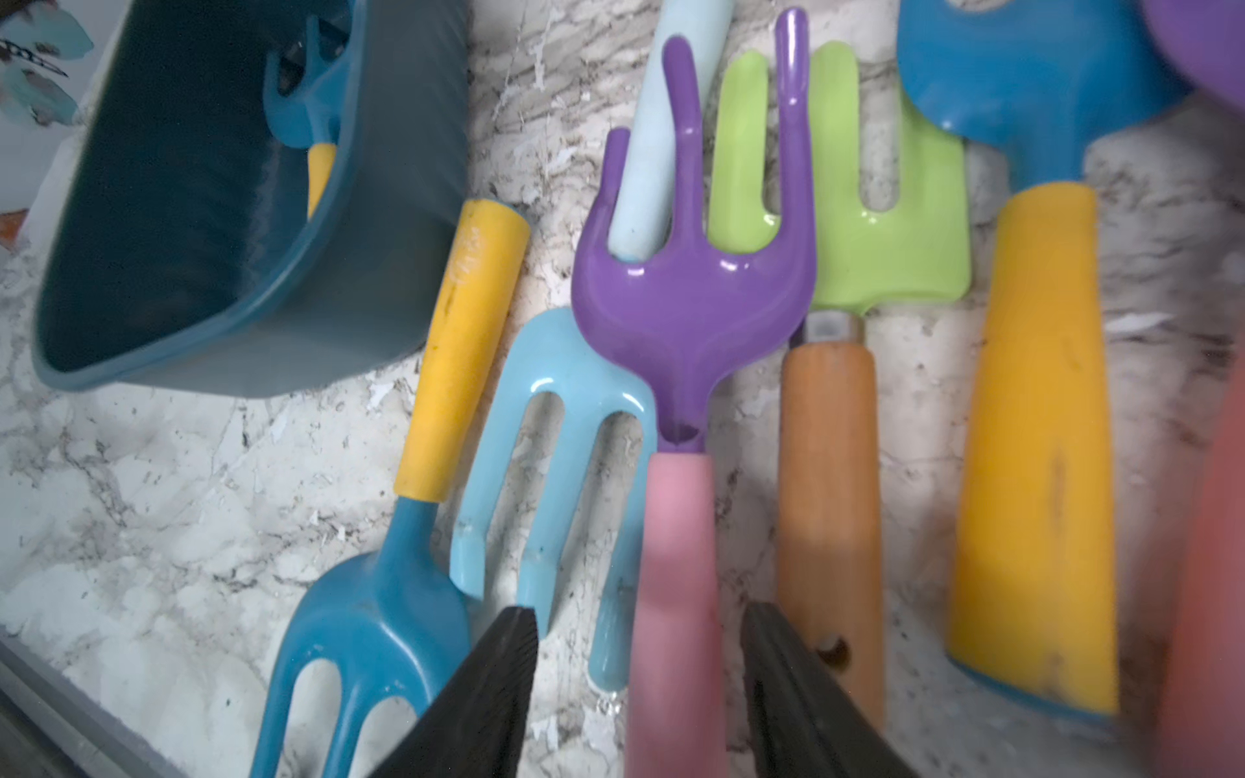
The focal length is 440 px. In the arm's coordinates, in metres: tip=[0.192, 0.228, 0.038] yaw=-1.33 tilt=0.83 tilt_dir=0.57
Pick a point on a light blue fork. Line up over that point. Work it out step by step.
Light blue fork: pixel (555, 363)
Going straight down, the gripper lands at: (629, 634)
Gap right in the image ≈ -0.030 m
Gap up in the image ≈ 0.068 m
Image right, in the arm's axes = (cos(yaw), sin(yaw)) = (cos(-1.33), sin(-1.33)) = (0.238, -0.971)
Image up, in the arm's axes = (-sin(yaw), cos(yaw)) = (0.971, 0.238)
Move = gap right × image right + gap up × image up = -0.030 × (0.238, -0.971) + 0.068 × (0.971, 0.238) = (0.059, 0.045) m
Goal = tip + move = (0.192, 0.228) + (0.059, 0.045) = (0.251, 0.273) m
Length of the move = √(0.059² + 0.045²) = 0.074 m
Lined up to begin with (within 0.02 m)? 0.074 ≥ 0.02, so no
